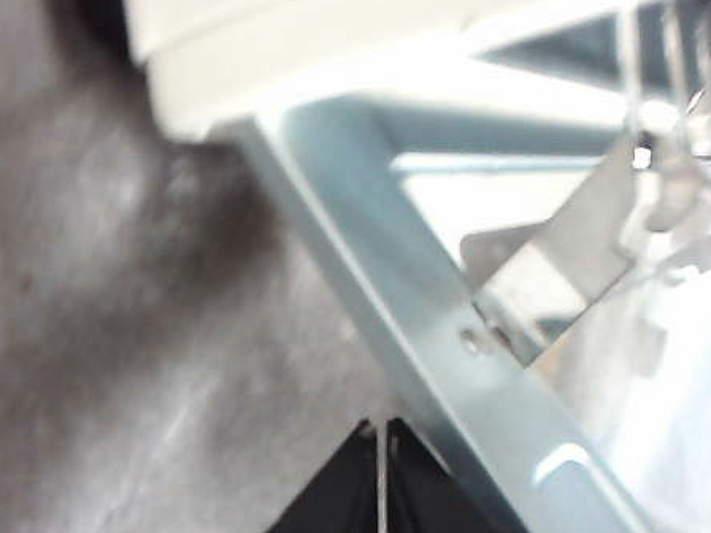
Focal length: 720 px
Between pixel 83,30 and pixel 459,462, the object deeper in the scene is pixel 83,30.
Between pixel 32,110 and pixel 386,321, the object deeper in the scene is pixel 32,110.
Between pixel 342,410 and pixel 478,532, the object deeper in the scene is pixel 342,410.
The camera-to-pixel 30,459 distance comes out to 5.2 inches.
